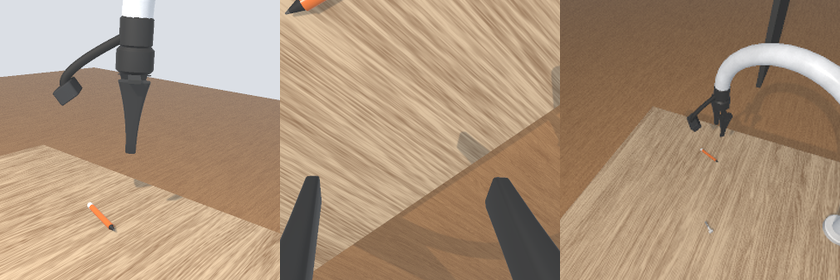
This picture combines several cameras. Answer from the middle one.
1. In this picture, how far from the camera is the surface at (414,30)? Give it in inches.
approx. 8.2 in
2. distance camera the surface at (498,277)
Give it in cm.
approx. 173.4 cm
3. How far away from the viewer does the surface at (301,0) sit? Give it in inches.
approx. 6.9 in
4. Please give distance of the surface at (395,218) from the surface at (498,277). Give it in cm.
approx. 68.7 cm
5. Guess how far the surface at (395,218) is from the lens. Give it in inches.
approx. 53.5 in
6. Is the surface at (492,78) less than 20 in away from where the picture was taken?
yes
